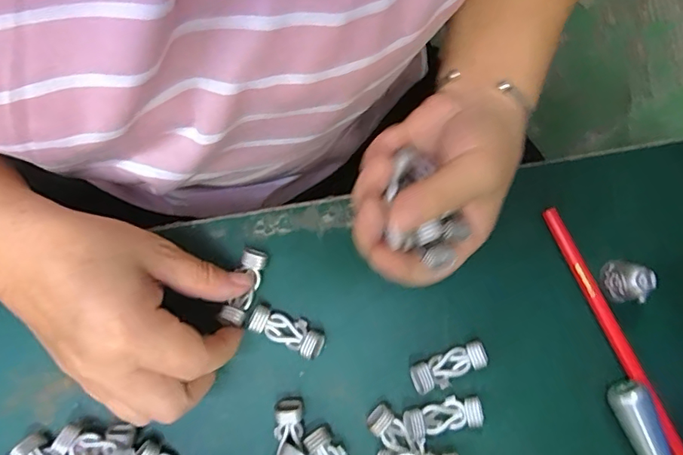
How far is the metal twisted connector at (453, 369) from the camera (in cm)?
27.6
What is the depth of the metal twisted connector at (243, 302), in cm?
28.4
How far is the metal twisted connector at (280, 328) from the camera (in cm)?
28.0
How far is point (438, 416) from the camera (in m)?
0.264
